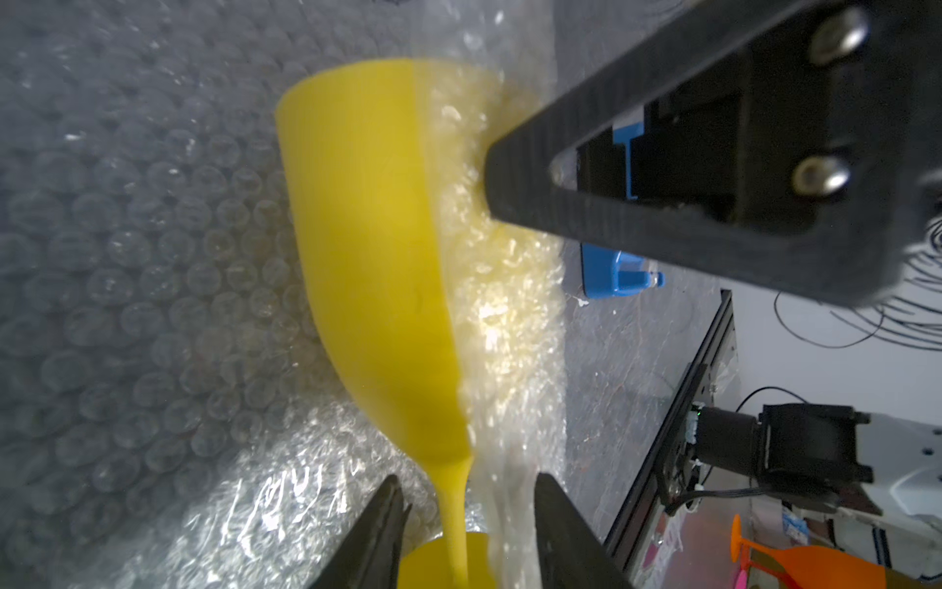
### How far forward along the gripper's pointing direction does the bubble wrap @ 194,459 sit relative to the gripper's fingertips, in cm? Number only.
0.8

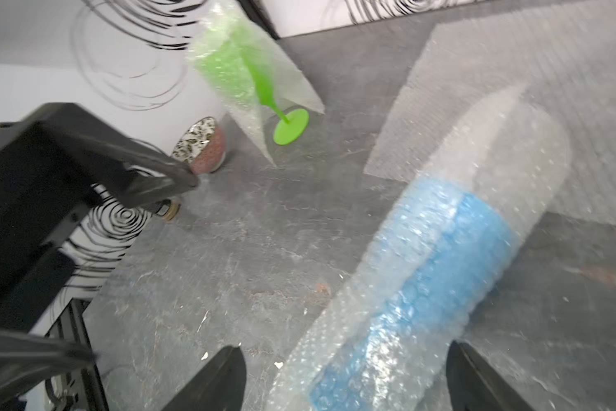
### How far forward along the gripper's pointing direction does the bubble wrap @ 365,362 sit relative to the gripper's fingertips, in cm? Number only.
5.5

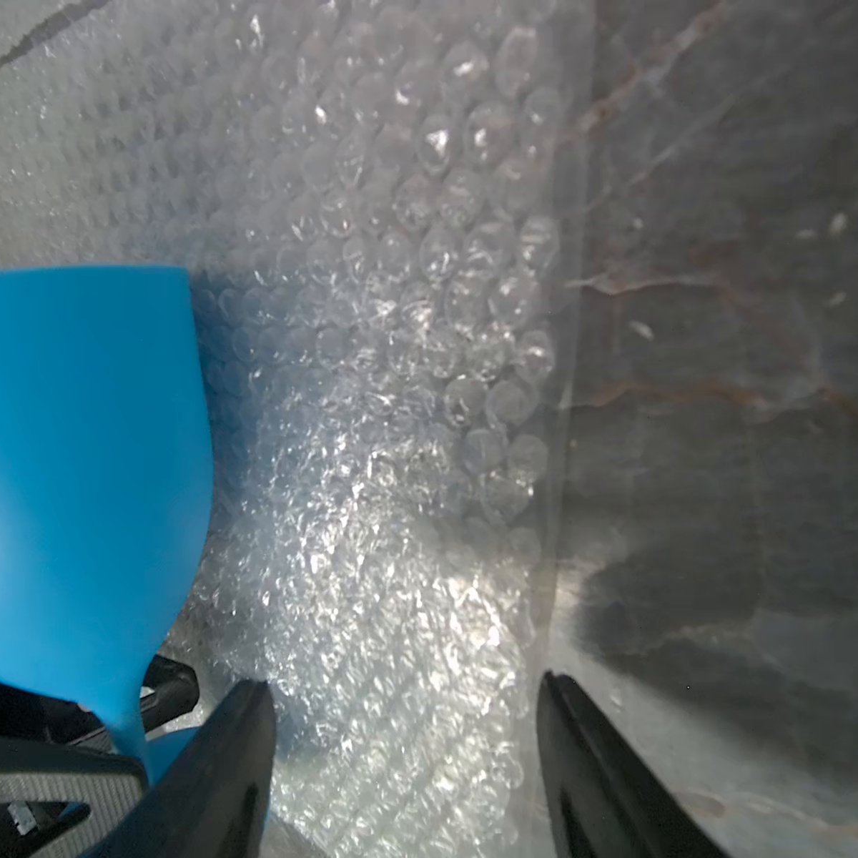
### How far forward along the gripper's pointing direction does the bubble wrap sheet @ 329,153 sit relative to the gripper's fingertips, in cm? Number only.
6.1

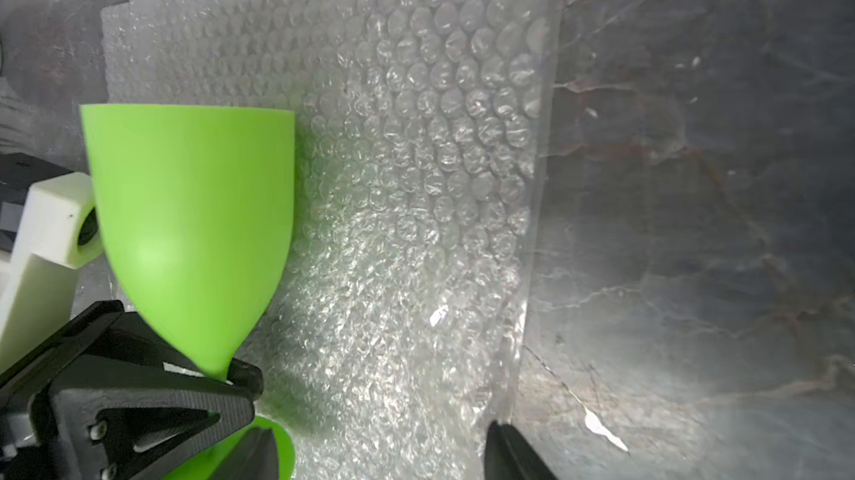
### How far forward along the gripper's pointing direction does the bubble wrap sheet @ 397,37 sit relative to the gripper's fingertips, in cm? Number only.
11.4

